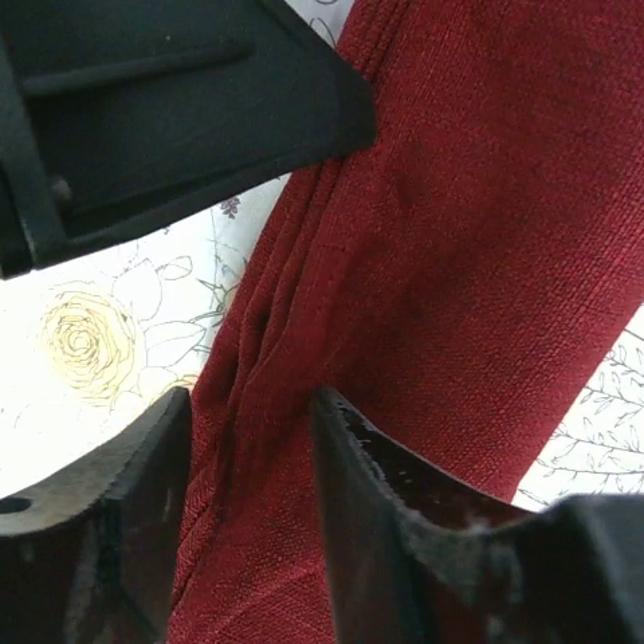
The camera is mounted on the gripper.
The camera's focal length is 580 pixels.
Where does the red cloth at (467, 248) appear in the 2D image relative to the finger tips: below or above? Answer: Above.
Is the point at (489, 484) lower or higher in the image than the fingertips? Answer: Lower.
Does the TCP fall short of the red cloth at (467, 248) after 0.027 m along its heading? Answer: No.
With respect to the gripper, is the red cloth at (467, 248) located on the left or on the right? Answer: right
